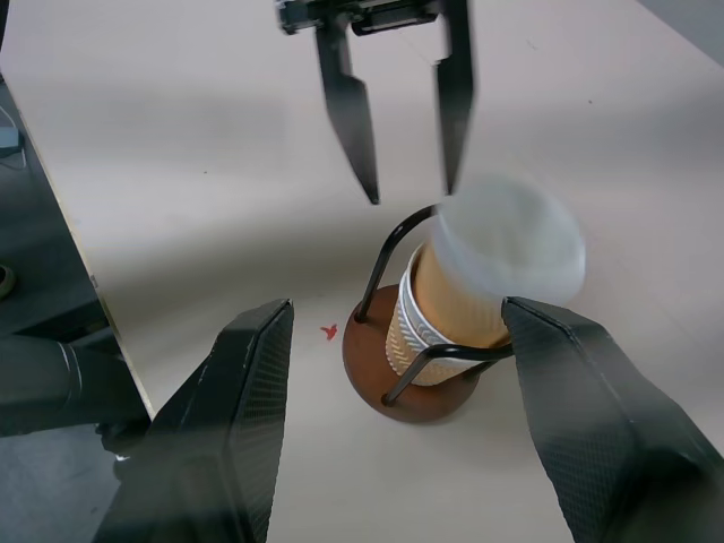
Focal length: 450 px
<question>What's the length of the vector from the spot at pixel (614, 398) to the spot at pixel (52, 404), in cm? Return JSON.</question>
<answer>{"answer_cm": 51.5}</answer>
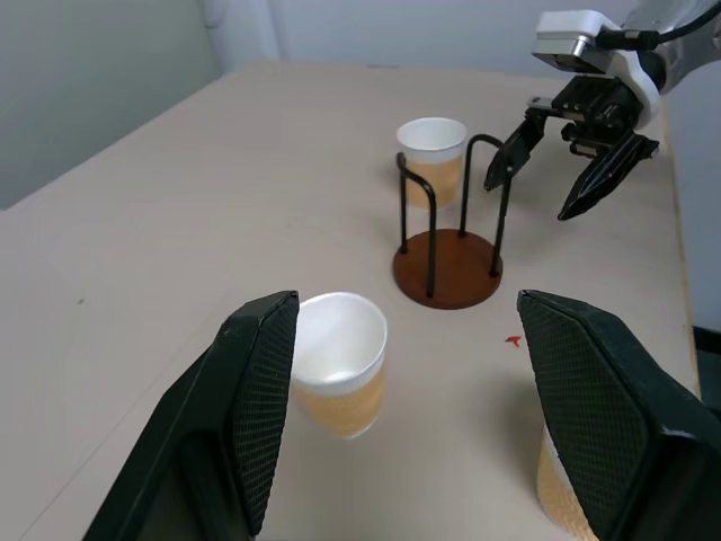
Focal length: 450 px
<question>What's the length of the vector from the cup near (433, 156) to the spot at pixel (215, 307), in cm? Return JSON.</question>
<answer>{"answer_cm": 26.3}</answer>
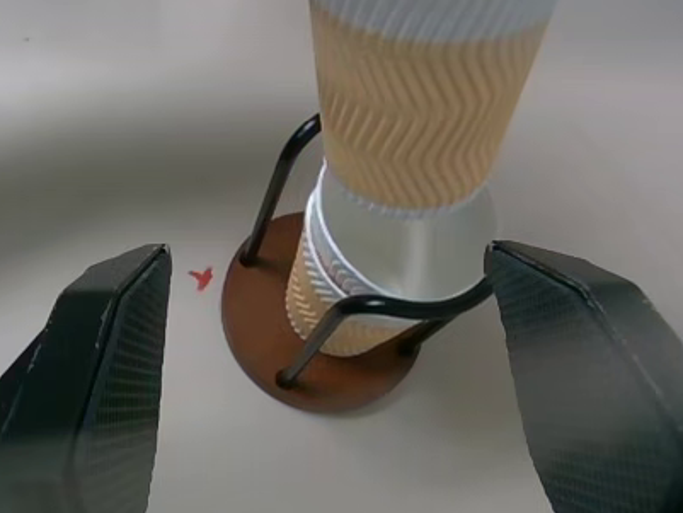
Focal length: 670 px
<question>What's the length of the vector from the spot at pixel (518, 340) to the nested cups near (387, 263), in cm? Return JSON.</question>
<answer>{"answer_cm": 13.4}</answer>
